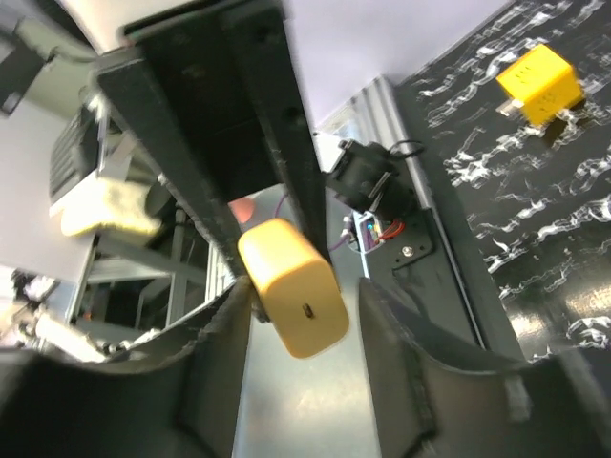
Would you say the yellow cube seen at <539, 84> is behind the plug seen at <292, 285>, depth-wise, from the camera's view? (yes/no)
yes
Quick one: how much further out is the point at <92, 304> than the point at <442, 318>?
177.7 centimeters
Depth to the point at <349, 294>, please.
58.5 centimeters
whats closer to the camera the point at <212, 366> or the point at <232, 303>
the point at <212, 366>
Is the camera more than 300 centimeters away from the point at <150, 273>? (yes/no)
no
